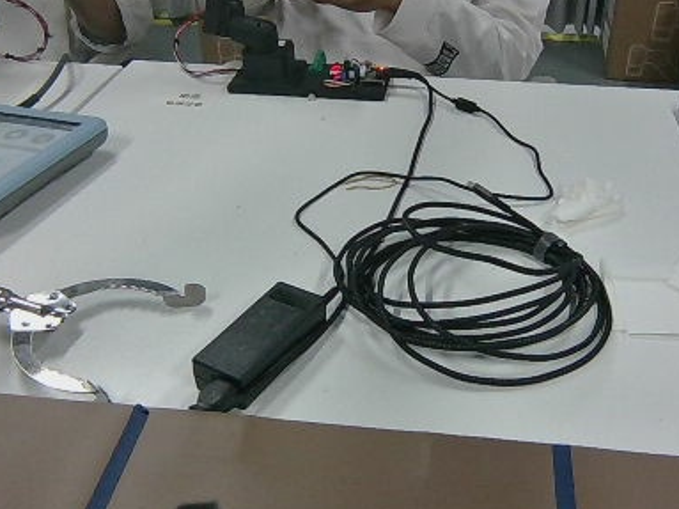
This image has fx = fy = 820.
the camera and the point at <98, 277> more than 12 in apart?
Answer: yes
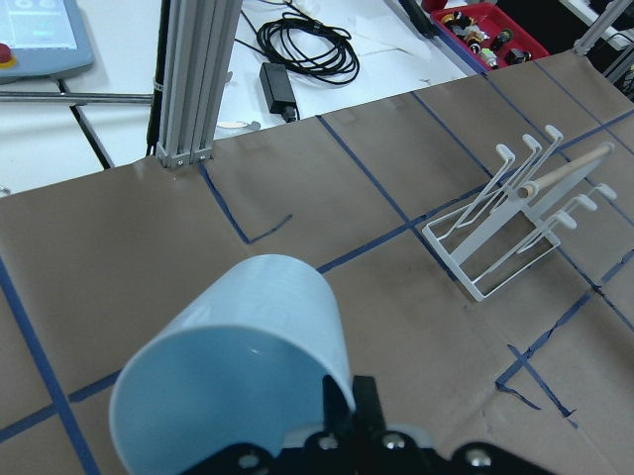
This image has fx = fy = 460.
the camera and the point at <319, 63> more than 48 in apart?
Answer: no
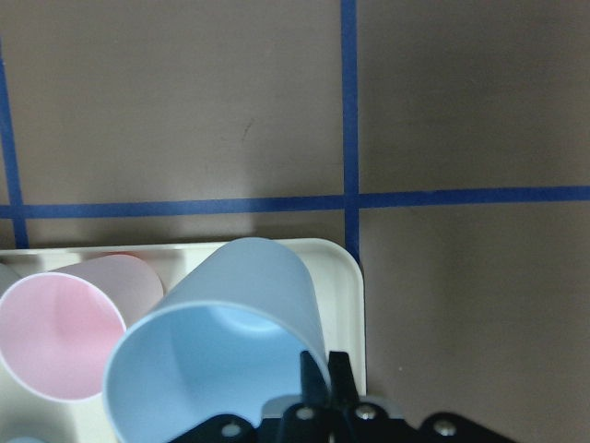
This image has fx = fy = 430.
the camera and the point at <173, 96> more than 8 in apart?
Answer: yes
